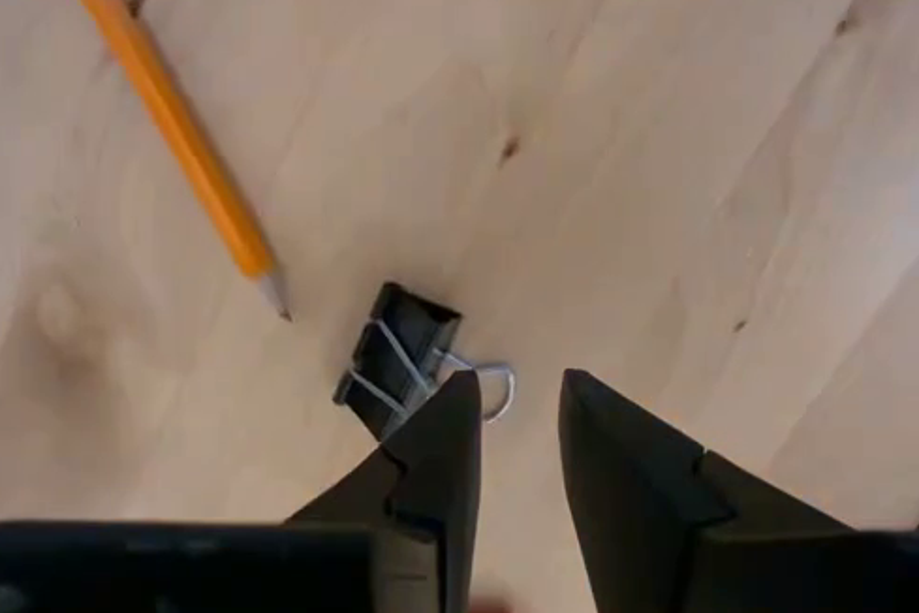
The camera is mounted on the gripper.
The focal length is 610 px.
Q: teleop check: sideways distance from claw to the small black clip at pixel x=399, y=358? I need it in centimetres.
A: 2.2 left
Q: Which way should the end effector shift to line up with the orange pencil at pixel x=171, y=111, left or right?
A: left
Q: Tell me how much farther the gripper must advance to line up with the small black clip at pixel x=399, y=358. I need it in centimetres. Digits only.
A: 3.5
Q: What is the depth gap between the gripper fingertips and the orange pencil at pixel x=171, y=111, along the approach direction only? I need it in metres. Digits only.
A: 0.041
